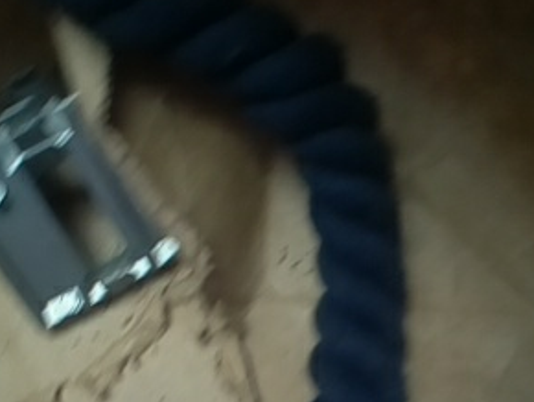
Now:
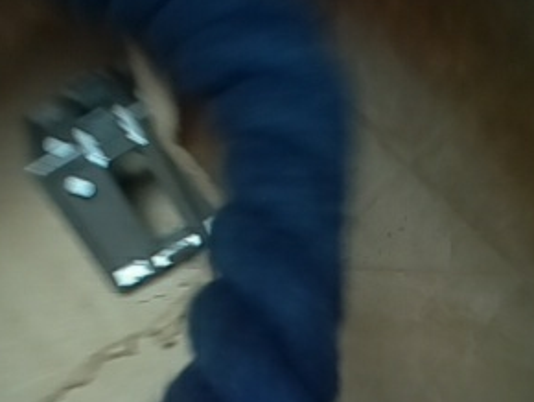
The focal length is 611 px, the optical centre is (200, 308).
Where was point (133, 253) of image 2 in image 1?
[63, 283]
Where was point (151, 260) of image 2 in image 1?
[87, 293]
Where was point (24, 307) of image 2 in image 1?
out of view
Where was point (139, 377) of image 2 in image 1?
out of view
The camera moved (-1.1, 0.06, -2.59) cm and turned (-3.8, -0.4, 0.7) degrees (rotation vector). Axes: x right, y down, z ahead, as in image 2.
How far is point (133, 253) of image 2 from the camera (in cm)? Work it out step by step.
Match in image 1: (63, 283)
Lens distortion: small
Without the rotation = (63, 283) rotated by (3.8, 0.4, -0.7) degrees = (66, 244)
Parallax in x = 66 - 133 = -67 px
Pixels from centre = 66 - 200 = -134 px
Depth = (focal length * move right - pixels from centre * move ahead) / parallax = (611 * (-1.1) - (-134) * (-2.59)) / (-67) = (-672.1 - 347.06) / (-67) = -1019.16 / (-67) = 15.2 cm
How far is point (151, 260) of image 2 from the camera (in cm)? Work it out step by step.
Match in image 1: (87, 293)
Lens distortion: small
Without the rotation = (87, 293) rotated by (3.8, 0.4, -0.7) degrees = (91, 254)
Parallax in x = 91 - 151 = -60 px
Pixels from centre = 91 - 200 = -109 px
Depth = (focal length * move right - pixels from centre * move ahead) / parallax = (611 * (-1.1) - (-109) * (-2.59)) / (-60) = (-672.1 - 282.31) / (-60) = -954.41 / (-60) = 15.9 cm
